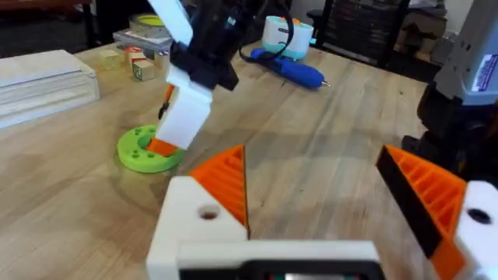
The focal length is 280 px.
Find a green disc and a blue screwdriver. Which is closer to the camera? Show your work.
Green disc: pixel (142, 160), depth: about 37.0 cm
Blue screwdriver: pixel (299, 73), depth: about 66.4 cm
Compare the depths: 37.0 < 66.4
Closer to the camera: green disc
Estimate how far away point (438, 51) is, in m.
1.882
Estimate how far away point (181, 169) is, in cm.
39.3
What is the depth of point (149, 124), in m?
0.464
